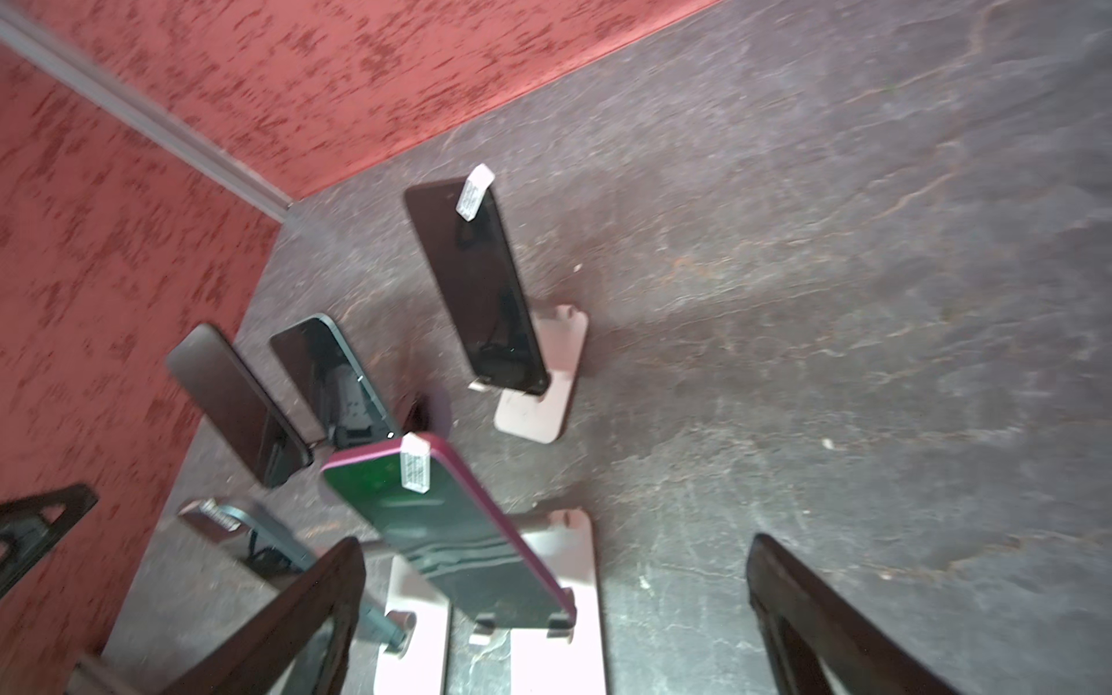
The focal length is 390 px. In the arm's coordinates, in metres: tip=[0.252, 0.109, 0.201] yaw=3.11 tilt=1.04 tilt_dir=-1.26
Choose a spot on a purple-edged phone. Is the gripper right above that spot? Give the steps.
Purple-edged phone: pixel (457, 530)
Where the gripper would land: (700, 564)
Gap right in the picture ≈ -0.080 m
Gap up in the picture ≈ 0.012 m
Picture right, in the arm's axes = (cos(yaw), sin(yaw)) = (cos(3.11), sin(3.11)) = (-1.000, 0.032)
Picture up, in the arm's axes = (-sin(yaw), cos(yaw)) = (-0.032, -1.000)
Move = gap right × picture right + gap up × picture up = -0.080 × (-1.000, 0.032) + 0.012 × (-0.032, -1.000) = (0.080, -0.015) m
Goal = tip + move = (0.252, 0.109) + (0.080, -0.015) = (0.332, 0.094) m
Length of the move = √(0.080² + (-0.015)²) = 0.081 m
Lined up (within 0.02 m)? 0.081 ≥ 0.02, so no
